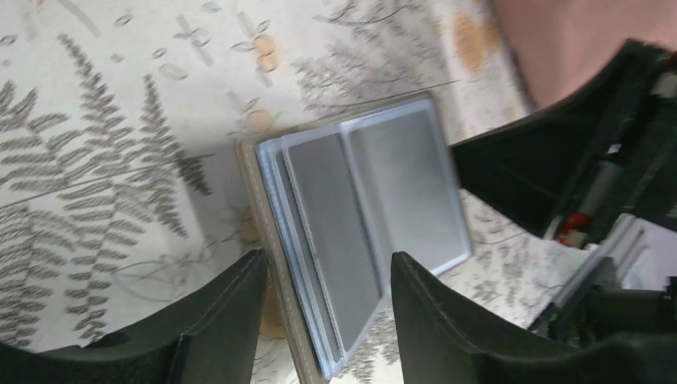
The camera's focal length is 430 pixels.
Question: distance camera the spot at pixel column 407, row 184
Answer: The camera is 22.4 cm from the spot at pixel column 407, row 184.

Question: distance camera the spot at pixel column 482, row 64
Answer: The camera is 34.4 cm from the spot at pixel column 482, row 64.

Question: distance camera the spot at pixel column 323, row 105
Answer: The camera is 21.8 cm from the spot at pixel column 323, row 105.

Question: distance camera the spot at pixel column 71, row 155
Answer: The camera is 13.7 cm from the spot at pixel column 71, row 155.

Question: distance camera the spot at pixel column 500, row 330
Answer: The camera is 8.0 cm from the spot at pixel column 500, row 330.

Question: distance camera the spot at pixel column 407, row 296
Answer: The camera is 11.9 cm from the spot at pixel column 407, row 296.

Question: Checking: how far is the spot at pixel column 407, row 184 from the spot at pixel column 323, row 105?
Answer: Roughly 5.9 cm.

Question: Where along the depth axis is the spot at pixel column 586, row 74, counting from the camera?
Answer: I'd estimate 35.2 cm.

